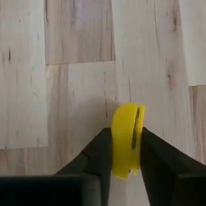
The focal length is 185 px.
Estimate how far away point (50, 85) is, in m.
0.115
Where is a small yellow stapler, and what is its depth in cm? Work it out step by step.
Position in the image: (123, 128)
Opposite edges: (122, 179), (129, 103)
Apparent size = sqrt((129 - 122)^2 + (179 - 103)^2) = 76 px
Physical size ≈ 4.0 cm
Distance = focal length * physical size / apparent size = 185 * 4.0 / 76 = 9.7 cm
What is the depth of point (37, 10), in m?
0.120
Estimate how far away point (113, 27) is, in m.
0.119
